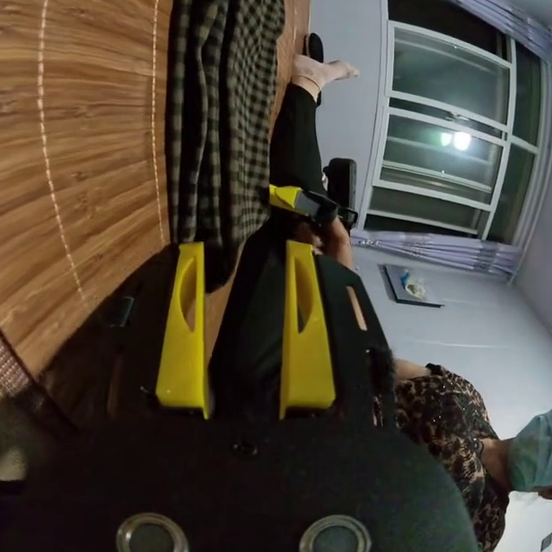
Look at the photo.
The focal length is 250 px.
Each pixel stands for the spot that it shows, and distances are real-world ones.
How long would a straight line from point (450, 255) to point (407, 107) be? It's about 1.69 metres.
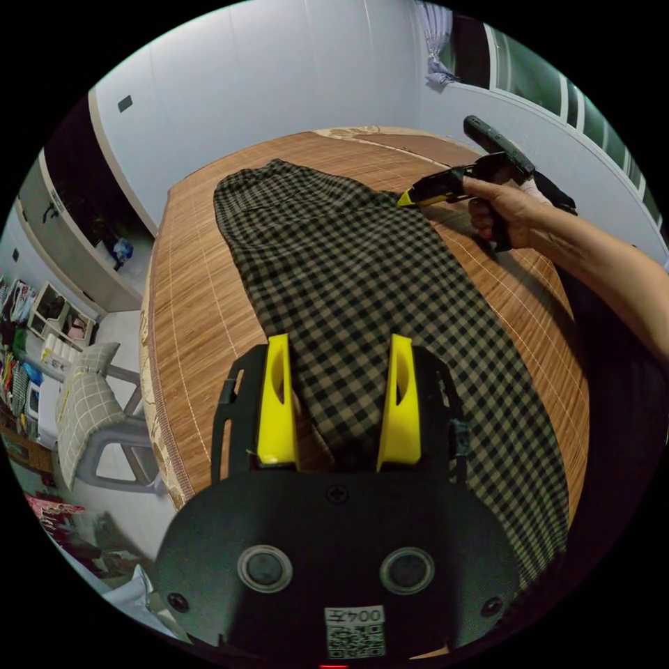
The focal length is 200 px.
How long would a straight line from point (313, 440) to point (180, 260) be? It's about 0.38 metres.
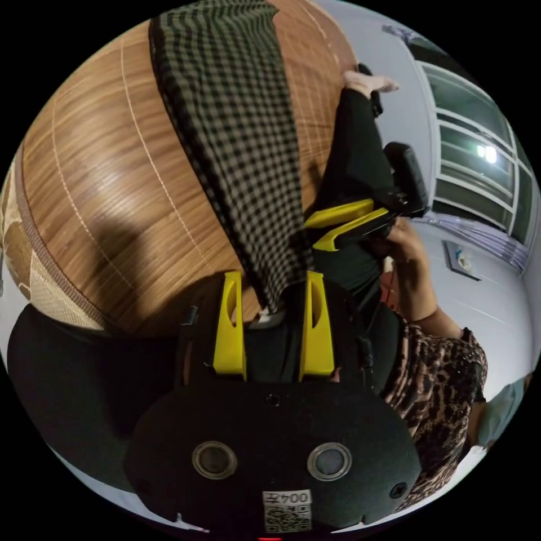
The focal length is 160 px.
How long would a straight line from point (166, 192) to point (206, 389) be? It's about 0.15 metres.
